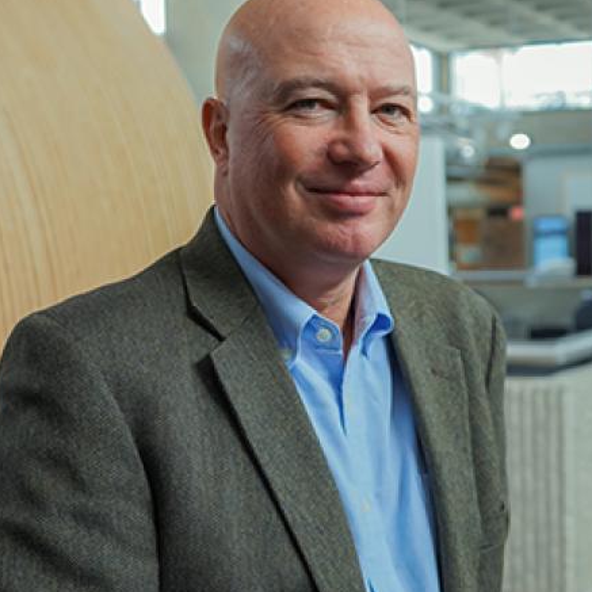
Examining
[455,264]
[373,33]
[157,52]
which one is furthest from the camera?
[455,264]

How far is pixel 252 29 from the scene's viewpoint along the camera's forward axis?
126 centimetres

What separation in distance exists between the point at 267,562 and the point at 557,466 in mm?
3689

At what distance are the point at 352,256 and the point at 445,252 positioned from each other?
177 inches

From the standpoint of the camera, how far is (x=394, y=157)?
128cm

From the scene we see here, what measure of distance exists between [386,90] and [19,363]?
429mm

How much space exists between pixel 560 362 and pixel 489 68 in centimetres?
3109

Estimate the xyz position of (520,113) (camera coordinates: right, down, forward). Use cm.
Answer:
(473, -384, 2774)

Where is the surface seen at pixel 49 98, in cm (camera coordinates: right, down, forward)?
(-60, -48, 320)

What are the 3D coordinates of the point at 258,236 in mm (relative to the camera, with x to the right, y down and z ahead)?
(-37, -59, 1298)

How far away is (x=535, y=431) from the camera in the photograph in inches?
186

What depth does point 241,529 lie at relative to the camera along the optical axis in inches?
46.0

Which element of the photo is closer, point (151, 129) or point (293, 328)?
point (293, 328)

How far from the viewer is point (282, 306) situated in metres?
1.29

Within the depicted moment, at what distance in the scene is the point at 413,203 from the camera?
5531mm

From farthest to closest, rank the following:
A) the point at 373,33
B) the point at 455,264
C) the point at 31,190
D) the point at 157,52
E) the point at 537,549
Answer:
1. the point at 455,264
2. the point at 537,549
3. the point at 157,52
4. the point at 31,190
5. the point at 373,33

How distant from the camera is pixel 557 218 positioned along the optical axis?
2522 cm

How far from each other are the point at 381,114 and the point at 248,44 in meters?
0.14

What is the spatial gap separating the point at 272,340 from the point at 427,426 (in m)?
0.19

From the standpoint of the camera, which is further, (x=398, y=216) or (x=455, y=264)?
(x=455, y=264)

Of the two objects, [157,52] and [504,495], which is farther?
[157,52]

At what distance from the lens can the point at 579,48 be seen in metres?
31.9

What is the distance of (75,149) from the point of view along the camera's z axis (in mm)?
3233
